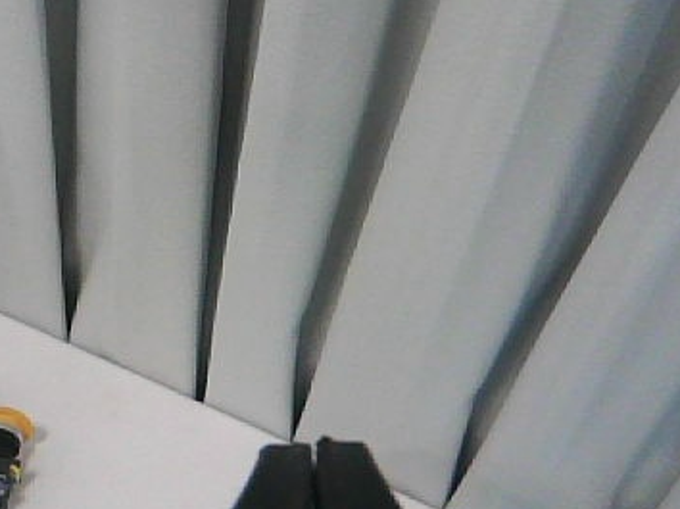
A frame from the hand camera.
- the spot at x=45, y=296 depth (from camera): 74 centimetres
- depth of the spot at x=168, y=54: 56 centimetres
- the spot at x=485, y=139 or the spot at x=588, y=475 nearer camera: The spot at x=485, y=139
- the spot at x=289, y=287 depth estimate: 63 centimetres
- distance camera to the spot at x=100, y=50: 59 centimetres
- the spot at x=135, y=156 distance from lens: 61 centimetres
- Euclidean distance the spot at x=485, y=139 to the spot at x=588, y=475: 26 centimetres
